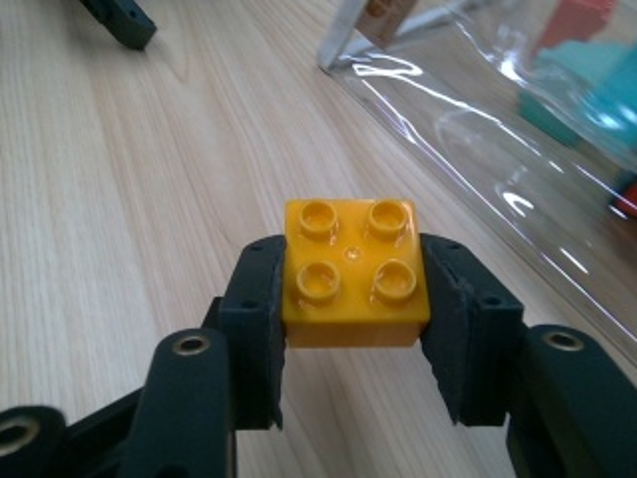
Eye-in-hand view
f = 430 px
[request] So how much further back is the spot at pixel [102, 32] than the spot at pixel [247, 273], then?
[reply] 6.0 in
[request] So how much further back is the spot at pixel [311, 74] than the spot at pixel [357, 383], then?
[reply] 3.2 in
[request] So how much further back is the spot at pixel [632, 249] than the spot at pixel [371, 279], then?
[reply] 3.3 in
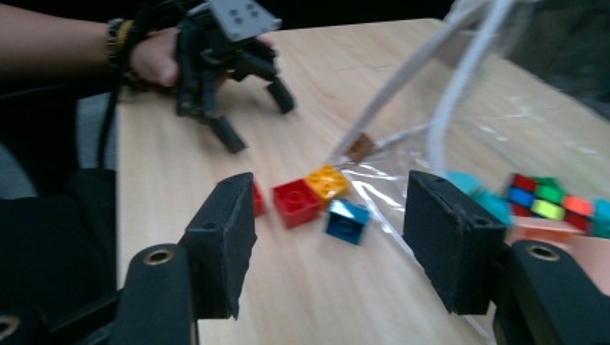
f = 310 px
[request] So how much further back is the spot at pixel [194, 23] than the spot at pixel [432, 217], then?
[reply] 7.8 in
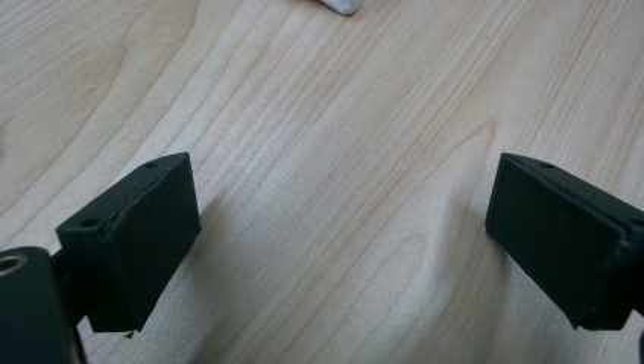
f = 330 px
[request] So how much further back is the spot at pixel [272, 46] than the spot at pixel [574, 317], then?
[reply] 2.6 in
